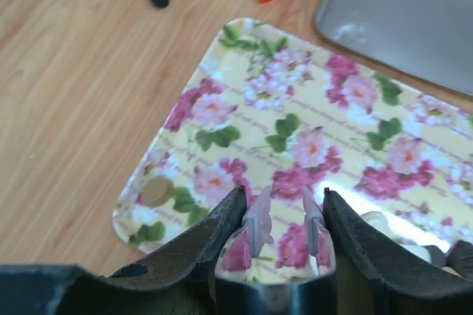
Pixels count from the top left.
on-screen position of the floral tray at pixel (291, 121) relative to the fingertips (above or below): above
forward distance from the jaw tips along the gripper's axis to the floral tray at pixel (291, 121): 5.7 inches
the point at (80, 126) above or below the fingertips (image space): above
